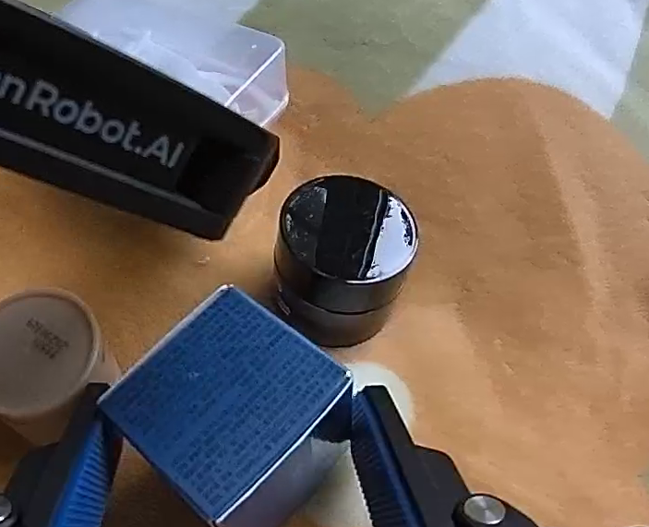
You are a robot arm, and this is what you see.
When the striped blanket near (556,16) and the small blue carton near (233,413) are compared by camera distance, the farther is the striped blanket.
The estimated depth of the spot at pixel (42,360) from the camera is 0.114 meters.
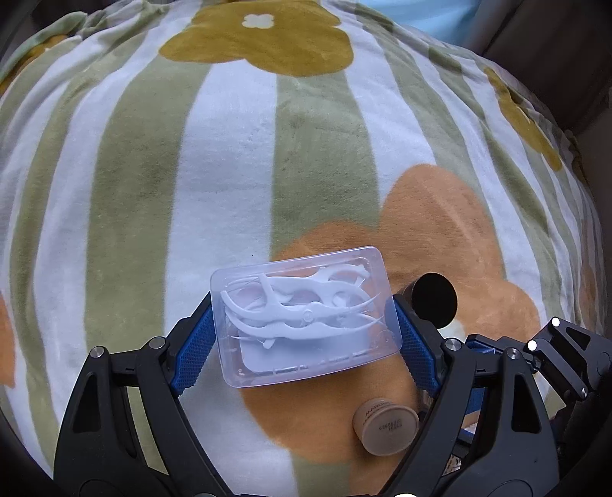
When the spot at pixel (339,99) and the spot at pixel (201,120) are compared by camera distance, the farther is the spot at pixel (339,99).
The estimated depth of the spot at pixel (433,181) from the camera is 0.170 meters.
